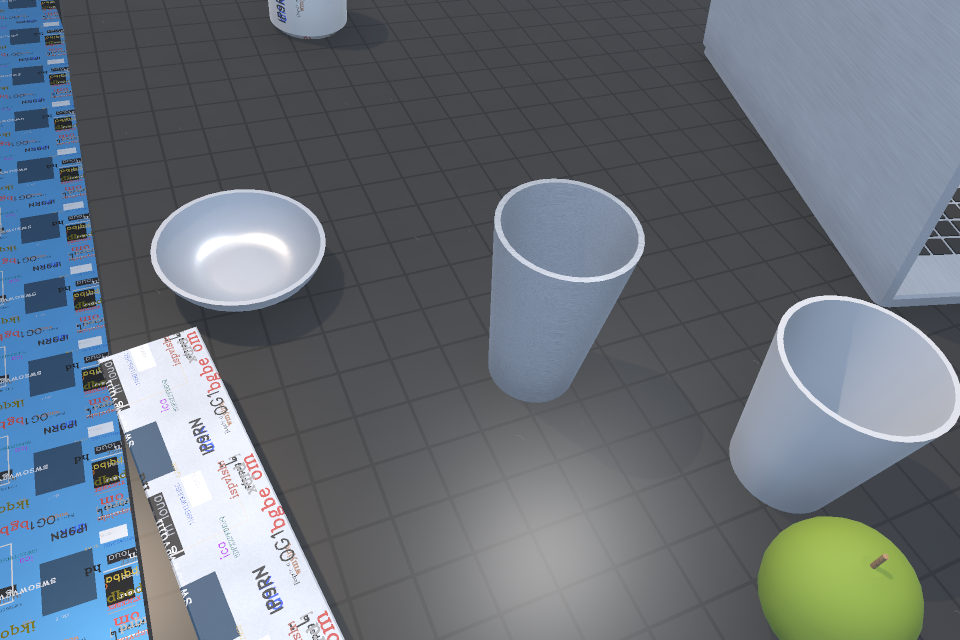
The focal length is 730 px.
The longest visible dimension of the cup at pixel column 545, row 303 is 121mm.
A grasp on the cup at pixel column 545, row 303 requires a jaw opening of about 63mm.
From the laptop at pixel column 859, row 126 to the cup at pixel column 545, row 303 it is 292mm.
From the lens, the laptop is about 486mm away.
